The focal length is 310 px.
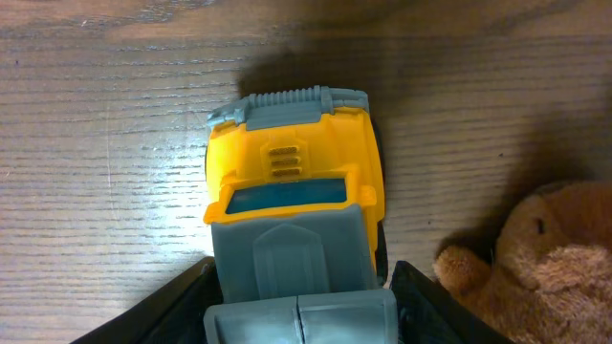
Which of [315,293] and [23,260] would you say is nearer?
[315,293]

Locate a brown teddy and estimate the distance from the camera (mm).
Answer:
(535,268), 110 mm

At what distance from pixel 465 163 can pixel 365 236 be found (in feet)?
0.285

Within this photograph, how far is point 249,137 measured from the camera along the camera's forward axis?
8.8 centimetres

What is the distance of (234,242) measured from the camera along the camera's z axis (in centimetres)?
7.5

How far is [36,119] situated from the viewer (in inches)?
5.18

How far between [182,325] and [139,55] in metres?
0.102

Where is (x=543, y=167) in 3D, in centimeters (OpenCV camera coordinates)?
(10.8, -0.1, 13.7)

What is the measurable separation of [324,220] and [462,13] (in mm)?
97

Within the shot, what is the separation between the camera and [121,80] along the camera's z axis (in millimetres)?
125

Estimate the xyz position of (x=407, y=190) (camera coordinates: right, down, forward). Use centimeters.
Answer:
(4.8, 0.9, 14.3)

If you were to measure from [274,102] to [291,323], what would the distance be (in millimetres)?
64

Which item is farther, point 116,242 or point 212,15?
point 116,242

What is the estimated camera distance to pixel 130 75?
4.88 inches

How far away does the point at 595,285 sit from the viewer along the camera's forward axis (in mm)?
98

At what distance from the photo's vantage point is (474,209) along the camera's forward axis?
0.146 meters

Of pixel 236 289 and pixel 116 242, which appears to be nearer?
pixel 236 289

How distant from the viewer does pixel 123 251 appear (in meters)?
0.159
